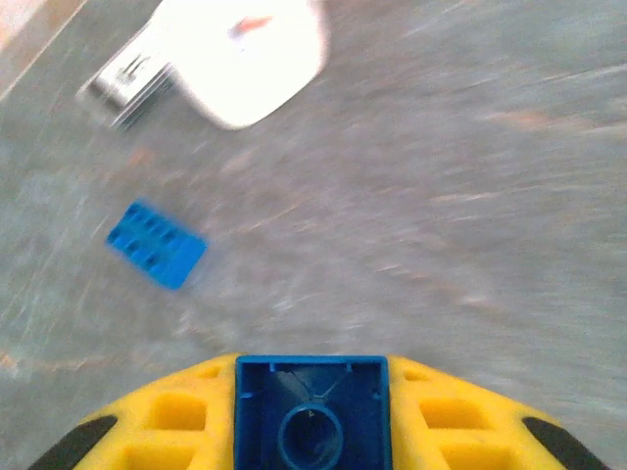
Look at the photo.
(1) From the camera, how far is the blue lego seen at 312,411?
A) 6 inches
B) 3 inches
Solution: B) 3 inches
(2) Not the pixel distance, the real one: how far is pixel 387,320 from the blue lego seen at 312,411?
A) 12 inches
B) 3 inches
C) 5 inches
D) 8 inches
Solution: C) 5 inches
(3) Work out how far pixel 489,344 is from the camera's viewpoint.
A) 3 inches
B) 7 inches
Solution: B) 7 inches
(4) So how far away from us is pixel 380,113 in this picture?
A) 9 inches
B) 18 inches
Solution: A) 9 inches
